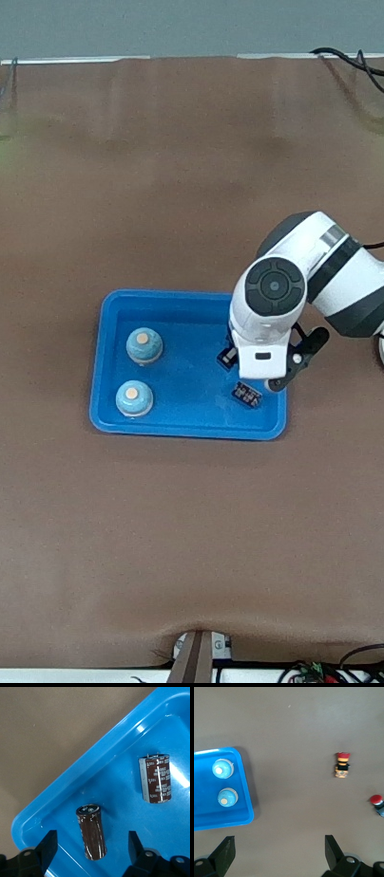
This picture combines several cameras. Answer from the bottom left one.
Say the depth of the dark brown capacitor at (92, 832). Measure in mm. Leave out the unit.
174

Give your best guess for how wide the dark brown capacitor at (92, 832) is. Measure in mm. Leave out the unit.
24

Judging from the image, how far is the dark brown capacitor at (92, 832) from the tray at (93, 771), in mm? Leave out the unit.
69

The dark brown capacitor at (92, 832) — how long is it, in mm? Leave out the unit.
67

